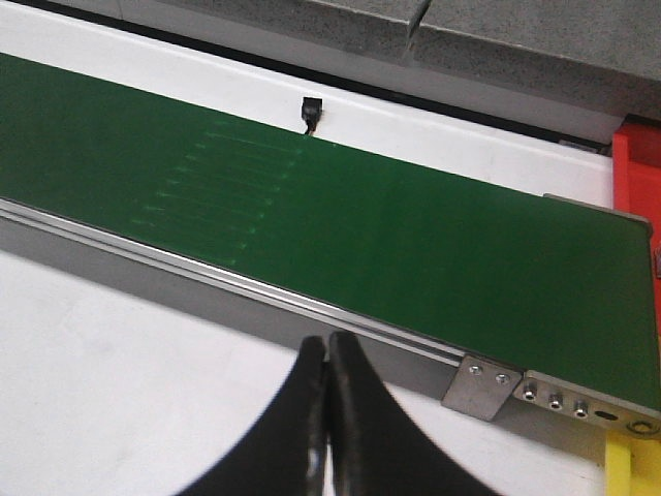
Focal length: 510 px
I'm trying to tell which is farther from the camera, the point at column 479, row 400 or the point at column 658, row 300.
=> point at column 658, row 300
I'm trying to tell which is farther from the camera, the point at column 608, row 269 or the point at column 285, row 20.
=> point at column 285, row 20
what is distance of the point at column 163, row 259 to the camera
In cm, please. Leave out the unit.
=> 33.3
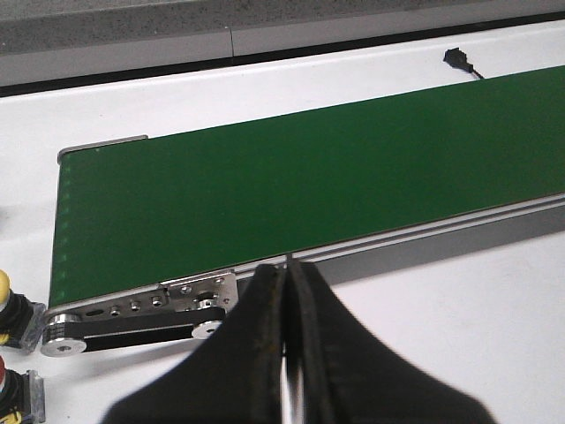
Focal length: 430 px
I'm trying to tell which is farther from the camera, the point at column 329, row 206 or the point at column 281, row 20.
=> point at column 281, row 20
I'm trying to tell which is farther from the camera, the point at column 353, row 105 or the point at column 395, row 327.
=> point at column 353, row 105
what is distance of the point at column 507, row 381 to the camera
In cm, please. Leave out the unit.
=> 33.2
